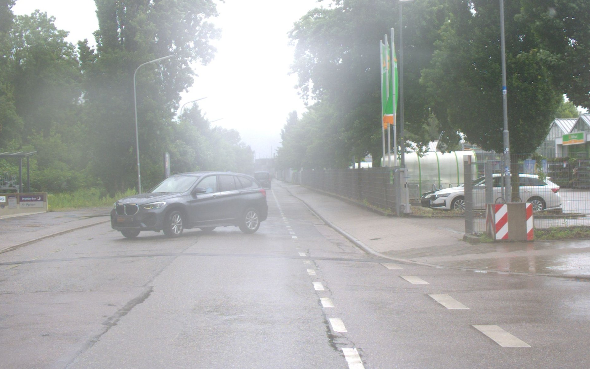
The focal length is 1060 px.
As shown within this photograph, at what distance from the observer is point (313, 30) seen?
164 feet

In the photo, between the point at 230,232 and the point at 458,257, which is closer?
the point at 458,257

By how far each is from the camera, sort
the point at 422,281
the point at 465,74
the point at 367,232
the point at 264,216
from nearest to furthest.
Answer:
the point at 422,281
the point at 367,232
the point at 264,216
the point at 465,74

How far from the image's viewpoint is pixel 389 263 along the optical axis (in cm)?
1730

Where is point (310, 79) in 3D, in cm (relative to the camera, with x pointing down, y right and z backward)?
(-479, 72, -4860)

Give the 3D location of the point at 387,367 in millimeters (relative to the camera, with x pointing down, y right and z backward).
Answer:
(1354, 686, -7881)

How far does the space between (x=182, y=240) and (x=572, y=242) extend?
768cm

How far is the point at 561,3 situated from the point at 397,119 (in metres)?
19.8

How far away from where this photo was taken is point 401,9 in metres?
47.0

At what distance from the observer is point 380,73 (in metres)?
48.5

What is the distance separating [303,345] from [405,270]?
7.44 metres

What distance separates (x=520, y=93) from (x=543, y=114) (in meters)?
1.12

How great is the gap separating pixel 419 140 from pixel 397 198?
9840mm

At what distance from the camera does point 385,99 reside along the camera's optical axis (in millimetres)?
48152

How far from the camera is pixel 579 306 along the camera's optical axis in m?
11.7

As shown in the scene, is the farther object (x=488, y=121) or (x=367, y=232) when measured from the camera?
(x=488, y=121)

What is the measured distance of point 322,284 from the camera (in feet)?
45.4

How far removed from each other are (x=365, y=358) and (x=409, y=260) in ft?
31.7

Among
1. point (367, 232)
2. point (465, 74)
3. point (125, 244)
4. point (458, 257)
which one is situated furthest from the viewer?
point (465, 74)

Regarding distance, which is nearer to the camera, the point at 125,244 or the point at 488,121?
the point at 125,244

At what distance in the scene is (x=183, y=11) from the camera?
79.1 meters

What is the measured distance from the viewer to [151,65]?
3104 inches

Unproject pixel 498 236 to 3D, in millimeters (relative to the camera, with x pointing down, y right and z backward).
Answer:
(1041, 4074, -21175)
